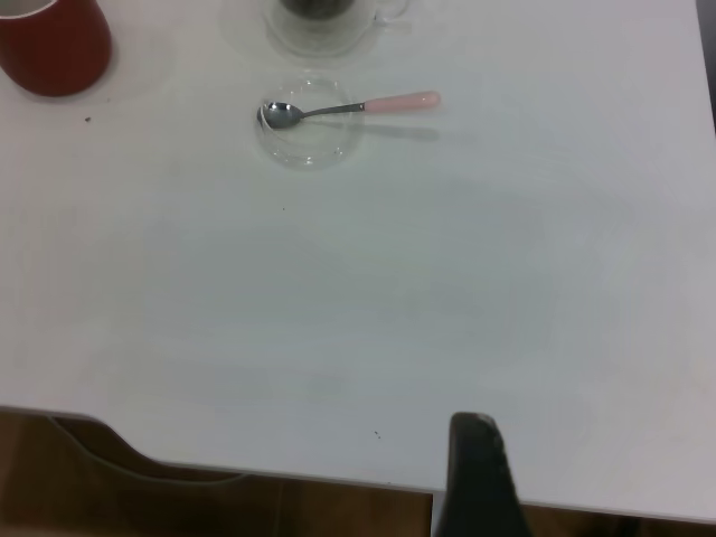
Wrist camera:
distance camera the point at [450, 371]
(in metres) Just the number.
0.480
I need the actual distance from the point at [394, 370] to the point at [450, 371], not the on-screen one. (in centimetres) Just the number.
3.9
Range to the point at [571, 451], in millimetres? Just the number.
458
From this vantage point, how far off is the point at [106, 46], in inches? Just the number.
22.7
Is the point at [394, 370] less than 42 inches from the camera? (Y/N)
Y
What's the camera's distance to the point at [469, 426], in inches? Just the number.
4.6
